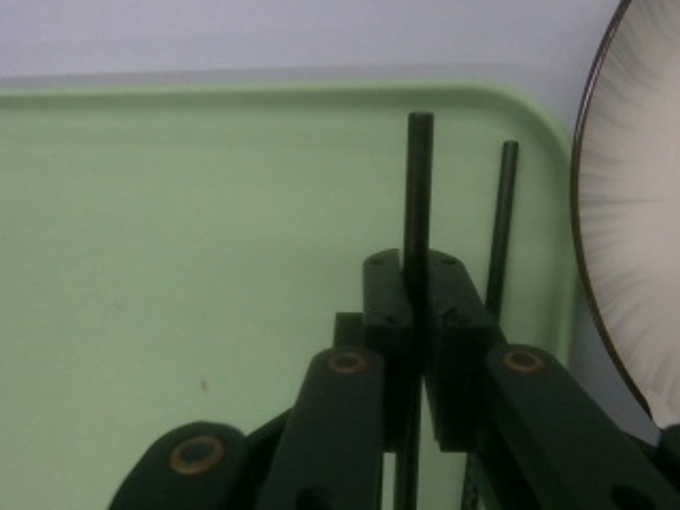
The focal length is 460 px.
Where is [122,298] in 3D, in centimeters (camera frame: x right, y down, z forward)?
(-8.5, 1.7, 18.5)

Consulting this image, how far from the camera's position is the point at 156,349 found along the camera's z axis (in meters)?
0.181

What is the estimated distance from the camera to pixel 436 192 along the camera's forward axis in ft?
0.451

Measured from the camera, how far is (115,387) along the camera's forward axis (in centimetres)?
19.0

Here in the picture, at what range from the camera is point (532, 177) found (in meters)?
0.127

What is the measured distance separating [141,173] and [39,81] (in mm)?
63

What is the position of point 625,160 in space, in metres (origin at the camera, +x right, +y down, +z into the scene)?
(0.071, -0.024, 0.110)

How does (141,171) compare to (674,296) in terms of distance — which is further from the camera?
(141,171)

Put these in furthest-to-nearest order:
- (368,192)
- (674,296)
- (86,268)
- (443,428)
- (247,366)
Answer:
1. (86,268)
2. (247,366)
3. (368,192)
4. (674,296)
5. (443,428)

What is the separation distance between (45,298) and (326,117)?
0.144 m

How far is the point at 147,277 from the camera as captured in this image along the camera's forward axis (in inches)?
7.09

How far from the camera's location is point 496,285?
0.133 meters

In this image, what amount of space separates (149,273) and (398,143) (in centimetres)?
10.6

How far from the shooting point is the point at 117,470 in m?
0.193

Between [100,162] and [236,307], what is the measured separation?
8.0 centimetres

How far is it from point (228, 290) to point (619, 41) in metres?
0.137

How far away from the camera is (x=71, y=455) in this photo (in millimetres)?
202

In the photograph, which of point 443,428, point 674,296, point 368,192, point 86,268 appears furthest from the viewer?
point 86,268

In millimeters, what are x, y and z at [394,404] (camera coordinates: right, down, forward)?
(10, 27, 81)

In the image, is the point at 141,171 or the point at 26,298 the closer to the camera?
the point at 141,171

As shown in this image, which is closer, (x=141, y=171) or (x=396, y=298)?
(x=396, y=298)

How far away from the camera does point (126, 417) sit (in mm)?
189

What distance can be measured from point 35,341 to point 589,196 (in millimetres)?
221
